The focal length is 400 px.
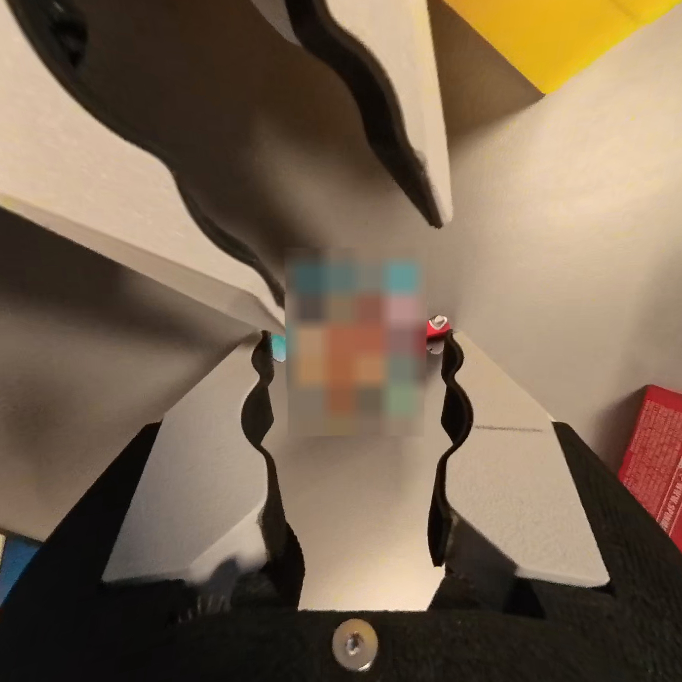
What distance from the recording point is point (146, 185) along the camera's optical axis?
0.069m

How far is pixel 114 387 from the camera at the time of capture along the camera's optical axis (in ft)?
0.528

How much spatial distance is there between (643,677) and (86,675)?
0.071m

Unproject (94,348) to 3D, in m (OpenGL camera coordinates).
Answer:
(-0.095, -0.004, -0.159)

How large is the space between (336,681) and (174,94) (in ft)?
0.558

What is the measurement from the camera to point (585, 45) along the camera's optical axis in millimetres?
109

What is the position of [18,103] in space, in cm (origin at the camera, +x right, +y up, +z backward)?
(-4.4, 3.2, -6.0)

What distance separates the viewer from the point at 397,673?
0.145ft

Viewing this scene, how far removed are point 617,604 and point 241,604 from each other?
5.5cm

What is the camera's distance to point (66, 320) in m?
0.158

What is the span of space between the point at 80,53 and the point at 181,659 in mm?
106

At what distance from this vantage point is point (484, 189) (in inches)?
5.74

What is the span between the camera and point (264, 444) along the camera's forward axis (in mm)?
161

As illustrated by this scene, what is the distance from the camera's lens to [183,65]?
0.476 feet

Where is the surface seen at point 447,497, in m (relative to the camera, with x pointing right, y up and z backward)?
(0.020, -0.030, -0.071)

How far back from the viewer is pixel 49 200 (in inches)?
2.59
